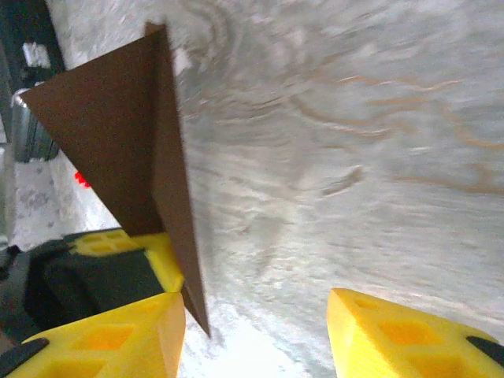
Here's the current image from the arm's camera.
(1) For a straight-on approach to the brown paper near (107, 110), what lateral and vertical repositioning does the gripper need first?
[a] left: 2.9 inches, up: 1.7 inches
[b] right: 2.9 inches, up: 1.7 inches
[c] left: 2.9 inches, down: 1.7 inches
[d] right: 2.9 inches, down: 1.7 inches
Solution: [a]
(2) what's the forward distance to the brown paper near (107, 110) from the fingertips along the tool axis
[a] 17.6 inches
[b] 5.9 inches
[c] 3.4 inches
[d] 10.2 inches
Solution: [c]
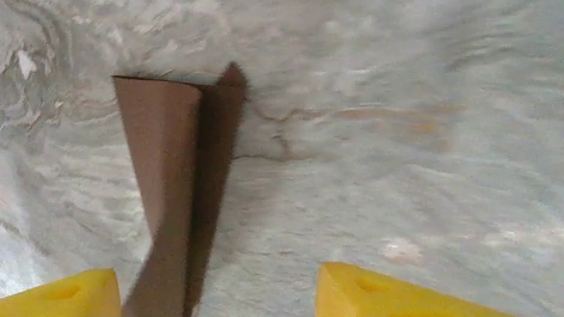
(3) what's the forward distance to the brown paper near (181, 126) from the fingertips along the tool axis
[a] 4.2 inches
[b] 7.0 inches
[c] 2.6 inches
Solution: [a]
